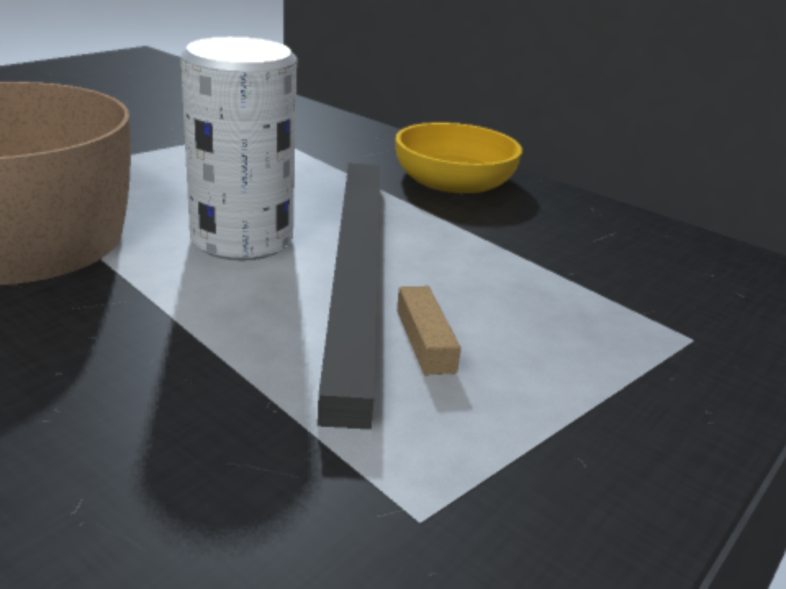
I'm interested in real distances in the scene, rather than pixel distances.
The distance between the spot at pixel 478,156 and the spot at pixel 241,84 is 29 cm.
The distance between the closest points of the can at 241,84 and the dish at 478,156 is 13 cm.
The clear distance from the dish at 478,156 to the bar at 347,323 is 2 cm.
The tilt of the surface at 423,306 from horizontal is 0 deg.
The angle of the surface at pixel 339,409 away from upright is 0 deg.
